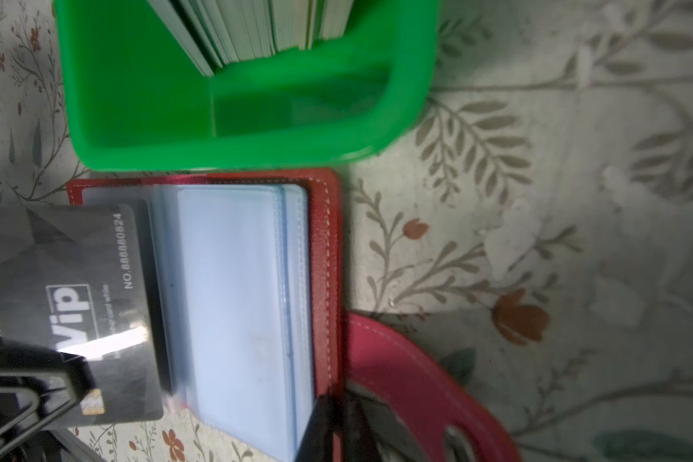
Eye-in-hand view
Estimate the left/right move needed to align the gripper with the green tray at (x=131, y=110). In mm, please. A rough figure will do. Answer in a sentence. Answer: The lateral shift required before the jaws line up with the green tray at (x=131, y=110) is 60 mm left.
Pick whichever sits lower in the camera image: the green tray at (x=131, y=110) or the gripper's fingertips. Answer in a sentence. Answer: In the camera image, the gripper's fingertips appear lower than the green tray at (x=131, y=110).
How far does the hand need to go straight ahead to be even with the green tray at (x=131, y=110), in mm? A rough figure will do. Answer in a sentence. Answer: Counting only the direction the gripper points, the green tray at (x=131, y=110) is ahead of the jaw tips by 31 mm.
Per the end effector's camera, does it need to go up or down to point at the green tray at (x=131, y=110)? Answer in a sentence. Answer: Seen from the hand camera, aiming at the green tray at (x=131, y=110) calls for a shift up.
